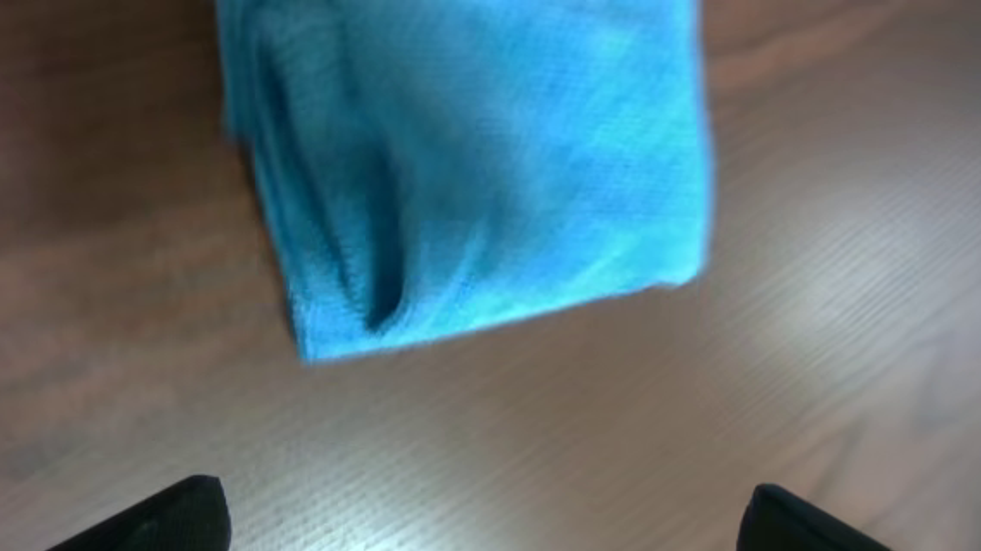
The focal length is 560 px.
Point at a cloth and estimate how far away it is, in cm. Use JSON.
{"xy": [473, 131], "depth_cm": 14.5}
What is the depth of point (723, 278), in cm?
24.6
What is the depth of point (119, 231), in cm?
15.3
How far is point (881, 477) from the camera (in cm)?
30.8
